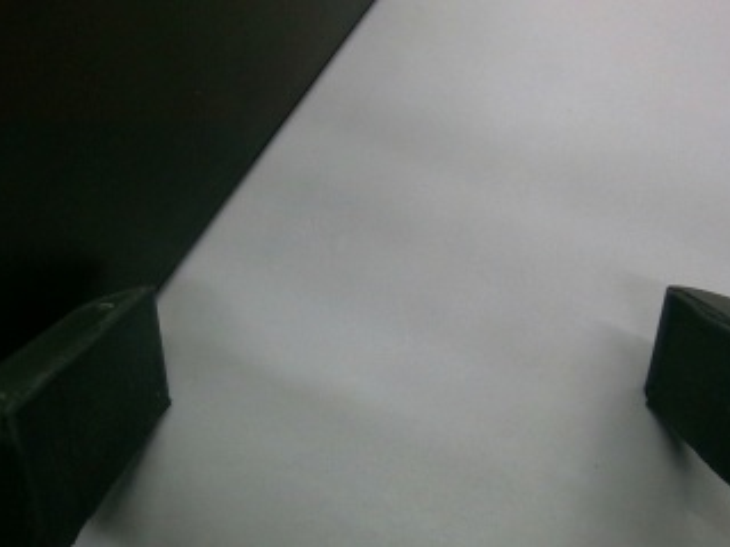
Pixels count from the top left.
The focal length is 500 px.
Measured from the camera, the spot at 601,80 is 15.3 centimeters away.
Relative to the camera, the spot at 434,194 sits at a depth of 13.6 centimeters.
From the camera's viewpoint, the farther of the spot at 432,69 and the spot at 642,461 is the spot at 432,69.
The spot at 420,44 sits 16.2 centimeters from the camera.
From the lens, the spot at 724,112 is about 14.6 centimeters away.
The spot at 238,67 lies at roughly 12.3 centimeters from the camera.
